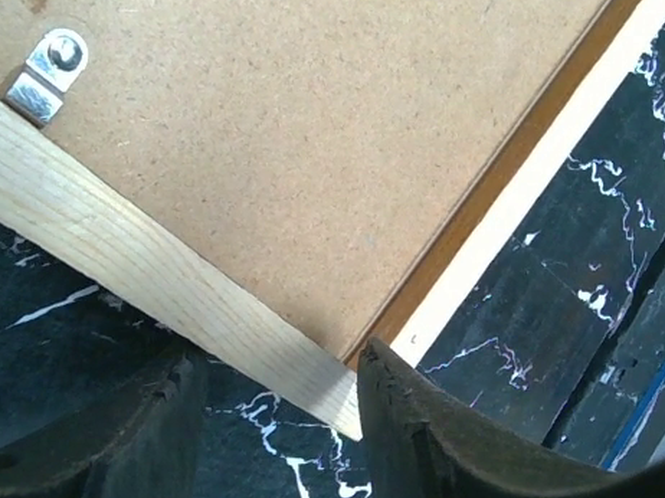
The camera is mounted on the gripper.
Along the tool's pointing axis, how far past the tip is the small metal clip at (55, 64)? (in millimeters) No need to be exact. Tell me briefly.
16mm forward.
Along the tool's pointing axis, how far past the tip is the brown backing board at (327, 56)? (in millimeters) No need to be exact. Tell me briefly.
44mm forward.
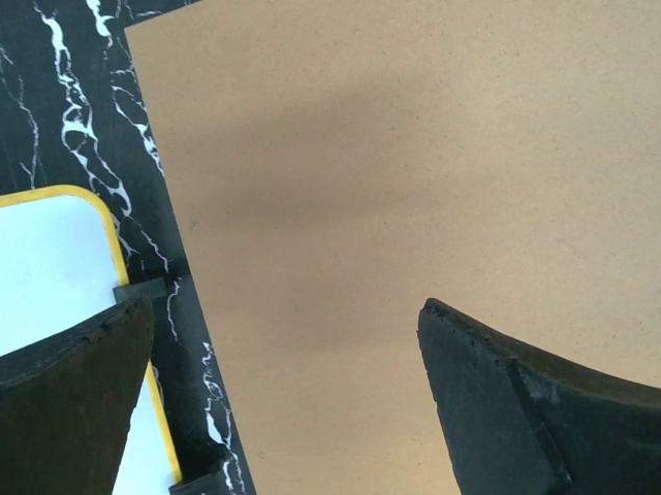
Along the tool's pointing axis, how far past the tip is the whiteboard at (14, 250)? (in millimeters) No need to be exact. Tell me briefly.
73mm forward.
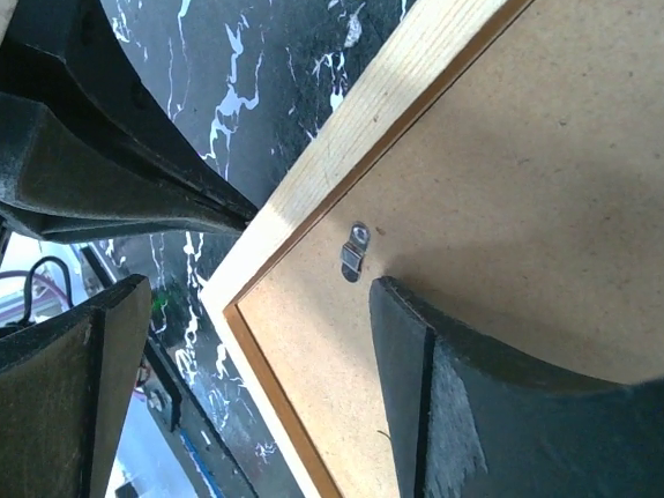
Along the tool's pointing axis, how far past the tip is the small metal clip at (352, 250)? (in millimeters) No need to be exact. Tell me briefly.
13mm forward.
